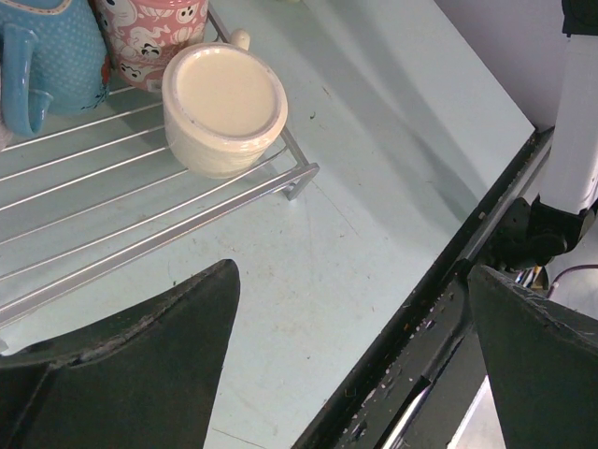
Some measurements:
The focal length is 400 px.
<question>If you're looking at the blue mug at (44,30) in the image and want to look at the cream mug at (223,93) next, which way do you shift your gaze, left or right?</question>
<answer>right</answer>
<question>Which way, left or right in the image, would the speckled pink mug at (151,27) be shoved if the blue mug at (44,30) were pushed straight into it?</question>
<answer>right</answer>
<question>Measuring x from the photo's centre, increasing to the left, is the speckled pink mug at (151,27)'s horizontal error negative or positive?</question>
<answer>positive</answer>
